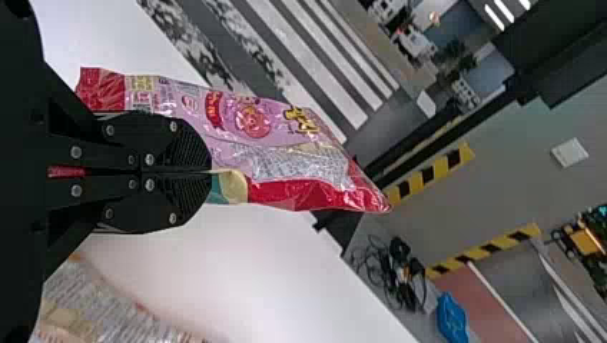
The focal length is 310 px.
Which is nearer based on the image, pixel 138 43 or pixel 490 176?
pixel 138 43

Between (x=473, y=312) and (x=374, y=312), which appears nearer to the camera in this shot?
(x=374, y=312)

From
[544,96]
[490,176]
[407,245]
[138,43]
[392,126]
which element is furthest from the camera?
[392,126]

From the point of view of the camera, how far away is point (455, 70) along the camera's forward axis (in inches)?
517.78

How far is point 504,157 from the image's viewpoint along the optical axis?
1839 millimetres

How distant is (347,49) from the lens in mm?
4659

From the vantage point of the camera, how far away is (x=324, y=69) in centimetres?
341.0

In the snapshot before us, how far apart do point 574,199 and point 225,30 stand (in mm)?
2530

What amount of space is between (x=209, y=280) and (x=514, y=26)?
4.286 feet

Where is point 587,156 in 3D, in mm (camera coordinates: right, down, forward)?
(1494, -74, 1650)

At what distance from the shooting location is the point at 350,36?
5.310 meters

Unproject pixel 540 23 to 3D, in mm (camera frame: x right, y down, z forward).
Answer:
(794, -504, 1056)

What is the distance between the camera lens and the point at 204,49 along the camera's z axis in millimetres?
2004

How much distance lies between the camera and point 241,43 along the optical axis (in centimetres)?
240.8

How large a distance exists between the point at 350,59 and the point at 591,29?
3.635m

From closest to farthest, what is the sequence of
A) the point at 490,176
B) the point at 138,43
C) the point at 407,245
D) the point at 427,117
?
the point at 138,43
the point at 490,176
the point at 407,245
the point at 427,117

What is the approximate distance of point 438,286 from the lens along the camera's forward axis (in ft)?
7.631

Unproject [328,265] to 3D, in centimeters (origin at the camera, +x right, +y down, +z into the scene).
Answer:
(3.5, 16.3, 53.4)

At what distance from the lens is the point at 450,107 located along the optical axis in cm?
221.6

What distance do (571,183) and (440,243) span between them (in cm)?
82.8

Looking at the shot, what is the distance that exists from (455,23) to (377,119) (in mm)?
11808

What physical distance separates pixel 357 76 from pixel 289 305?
4.101 m
